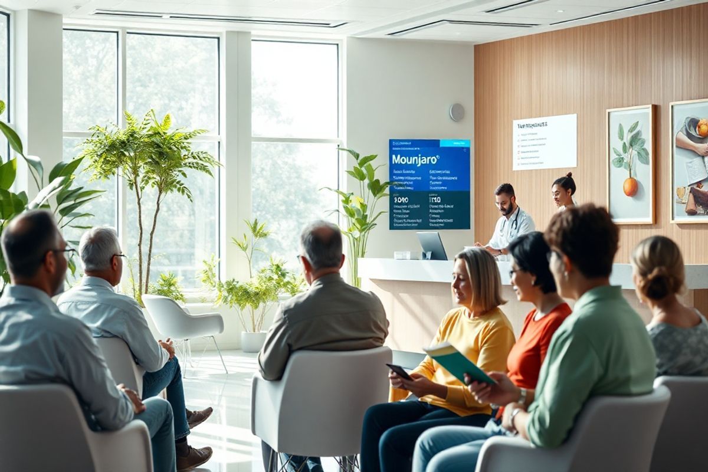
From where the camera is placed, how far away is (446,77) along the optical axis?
35.1ft

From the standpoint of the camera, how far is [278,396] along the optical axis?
3.40 meters

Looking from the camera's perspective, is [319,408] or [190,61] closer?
[319,408]

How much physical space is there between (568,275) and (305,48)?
28.4 feet

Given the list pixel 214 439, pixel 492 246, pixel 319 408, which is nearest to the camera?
pixel 319 408

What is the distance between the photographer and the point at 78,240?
29.1 ft

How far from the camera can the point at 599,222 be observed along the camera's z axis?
230 centimetres

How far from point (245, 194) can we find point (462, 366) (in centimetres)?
785

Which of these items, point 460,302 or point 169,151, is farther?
point 169,151

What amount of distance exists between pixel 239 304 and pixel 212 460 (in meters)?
4.70

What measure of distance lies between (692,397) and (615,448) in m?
0.55

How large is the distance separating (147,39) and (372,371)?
7.54 meters

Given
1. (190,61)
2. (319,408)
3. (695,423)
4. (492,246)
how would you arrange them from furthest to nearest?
(190,61) → (492,246) → (319,408) → (695,423)

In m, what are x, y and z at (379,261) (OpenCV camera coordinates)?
(0.26, 0.26, 8.42)

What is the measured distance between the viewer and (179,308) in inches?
289

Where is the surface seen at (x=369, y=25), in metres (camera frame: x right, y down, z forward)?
(0.18, -2.49, 9.71)

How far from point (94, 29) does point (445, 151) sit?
14.9ft

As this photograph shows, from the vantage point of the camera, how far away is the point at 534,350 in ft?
8.99

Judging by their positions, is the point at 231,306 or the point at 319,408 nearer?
the point at 319,408

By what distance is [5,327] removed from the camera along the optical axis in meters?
2.56

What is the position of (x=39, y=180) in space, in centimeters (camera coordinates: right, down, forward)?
(-333, -58, 869)

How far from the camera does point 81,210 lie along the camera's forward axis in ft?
31.0

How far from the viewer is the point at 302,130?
10508 mm
